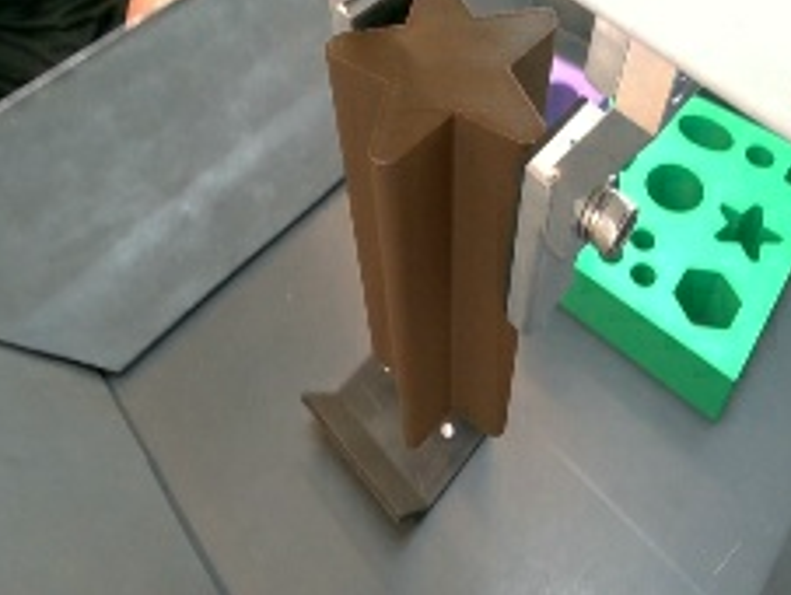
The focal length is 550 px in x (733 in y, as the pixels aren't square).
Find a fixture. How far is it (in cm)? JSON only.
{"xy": [390, 446], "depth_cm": 46.1}
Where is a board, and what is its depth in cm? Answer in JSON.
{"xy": [698, 257], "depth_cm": 47.0}
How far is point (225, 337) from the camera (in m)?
0.54
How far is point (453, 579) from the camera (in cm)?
41.2
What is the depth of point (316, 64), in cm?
62.5
